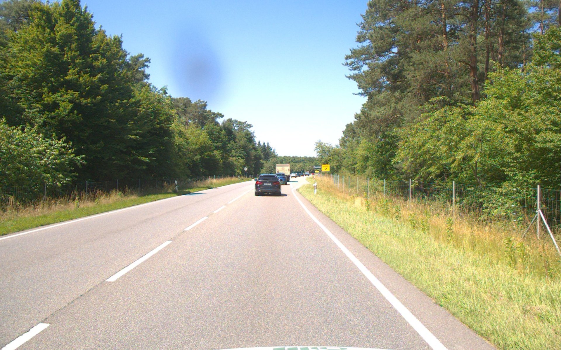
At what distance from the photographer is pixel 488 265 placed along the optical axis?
7.82 m

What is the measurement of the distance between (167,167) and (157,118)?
30.7ft

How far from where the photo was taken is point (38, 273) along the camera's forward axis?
716cm

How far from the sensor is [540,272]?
721cm

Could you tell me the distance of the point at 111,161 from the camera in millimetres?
33579

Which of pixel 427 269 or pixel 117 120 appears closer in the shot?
pixel 427 269

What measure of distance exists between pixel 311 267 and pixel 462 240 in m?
3.95

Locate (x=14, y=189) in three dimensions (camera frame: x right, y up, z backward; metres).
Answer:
(-12.26, -0.73, -21.35)

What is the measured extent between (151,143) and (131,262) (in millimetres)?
34913

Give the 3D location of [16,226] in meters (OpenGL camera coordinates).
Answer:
(-7.19, -1.39, -12.62)

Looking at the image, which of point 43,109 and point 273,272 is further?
point 43,109

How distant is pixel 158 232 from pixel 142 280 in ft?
18.2

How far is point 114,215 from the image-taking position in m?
16.8

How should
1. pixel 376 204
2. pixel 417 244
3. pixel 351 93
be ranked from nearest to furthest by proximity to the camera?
pixel 417 244 < pixel 376 204 < pixel 351 93

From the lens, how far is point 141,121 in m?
33.9

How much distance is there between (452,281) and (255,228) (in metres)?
7.63

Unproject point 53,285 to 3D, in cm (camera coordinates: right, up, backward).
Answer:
(-312, -146, -636)

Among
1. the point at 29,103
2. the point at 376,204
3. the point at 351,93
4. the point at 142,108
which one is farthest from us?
the point at 351,93

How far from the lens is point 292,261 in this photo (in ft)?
27.1

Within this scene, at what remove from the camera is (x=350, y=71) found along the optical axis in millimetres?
45686

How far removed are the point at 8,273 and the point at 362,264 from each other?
18.3 ft

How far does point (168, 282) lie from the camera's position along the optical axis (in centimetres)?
666
